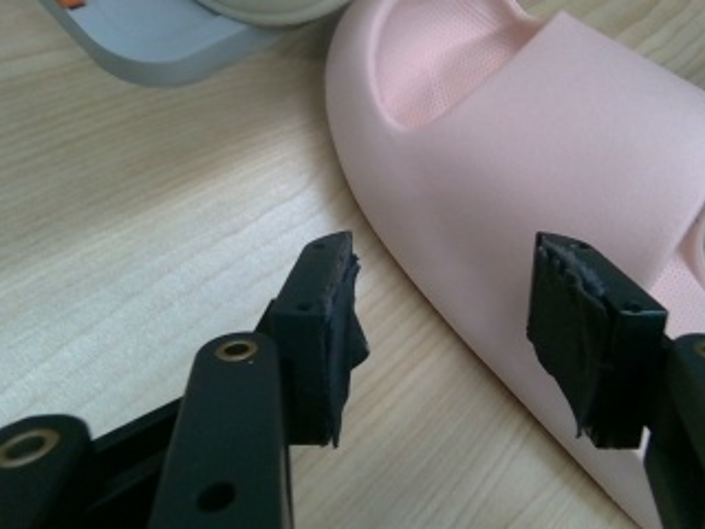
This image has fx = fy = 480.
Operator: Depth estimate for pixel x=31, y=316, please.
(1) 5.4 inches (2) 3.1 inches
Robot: (1) 5.4 inches
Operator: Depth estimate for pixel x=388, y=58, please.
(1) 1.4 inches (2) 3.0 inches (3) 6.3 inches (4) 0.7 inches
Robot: (3) 6.3 inches
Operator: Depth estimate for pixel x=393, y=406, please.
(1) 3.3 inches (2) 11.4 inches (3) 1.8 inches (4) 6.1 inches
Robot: (4) 6.1 inches
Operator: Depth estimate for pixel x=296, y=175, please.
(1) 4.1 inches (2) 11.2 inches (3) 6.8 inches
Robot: (3) 6.8 inches
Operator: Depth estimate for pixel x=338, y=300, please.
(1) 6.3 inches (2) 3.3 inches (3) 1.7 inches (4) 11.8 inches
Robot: (2) 3.3 inches
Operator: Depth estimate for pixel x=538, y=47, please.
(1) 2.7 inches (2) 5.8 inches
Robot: (2) 5.8 inches
